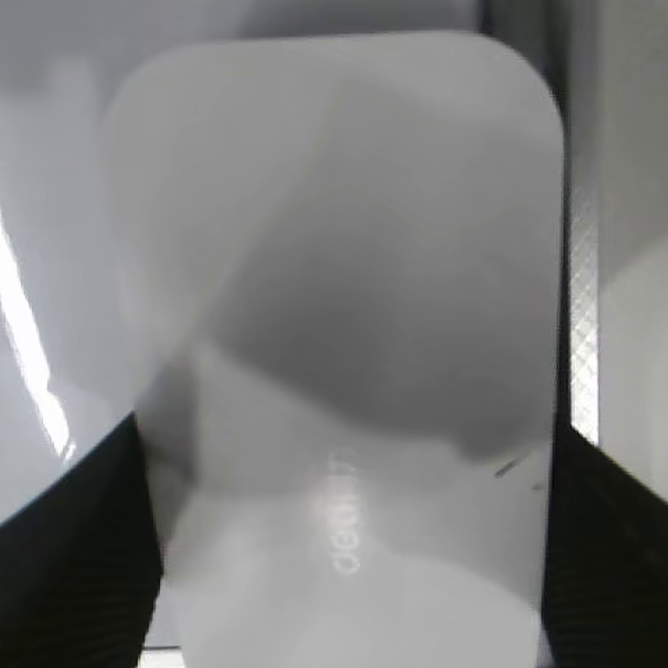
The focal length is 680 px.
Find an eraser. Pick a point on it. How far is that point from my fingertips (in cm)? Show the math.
Where the fingertips would meet: at (345, 451), depth ≈ 12.1 cm
Eraser: at (350, 279), depth ≈ 9.1 cm
Forward = object depth − fingertip depth = 9.1 − 12.1 = -3.0 cm
Right of the fingertips ≈ 0.1 cm
Down from the fingertips ≈ -2.9 cm
Straight-line distance = √(forward² + right² + down²) = √((-3.0)² + 0.1² + (-2.9)²) = 4.2 cm
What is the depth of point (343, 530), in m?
0.10
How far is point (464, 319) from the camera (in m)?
0.09
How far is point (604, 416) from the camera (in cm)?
14.4
